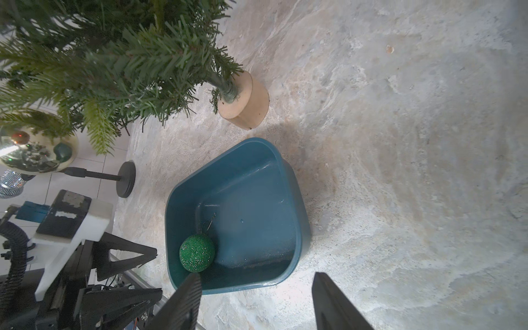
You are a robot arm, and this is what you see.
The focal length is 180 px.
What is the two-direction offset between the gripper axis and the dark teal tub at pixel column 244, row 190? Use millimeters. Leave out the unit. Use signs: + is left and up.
+21, -77
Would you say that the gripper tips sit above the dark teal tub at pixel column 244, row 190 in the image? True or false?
False
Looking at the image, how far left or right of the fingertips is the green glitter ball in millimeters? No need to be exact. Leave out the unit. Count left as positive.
+98
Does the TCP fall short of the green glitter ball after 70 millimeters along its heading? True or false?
True
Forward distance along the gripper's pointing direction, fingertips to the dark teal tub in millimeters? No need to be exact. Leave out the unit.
210
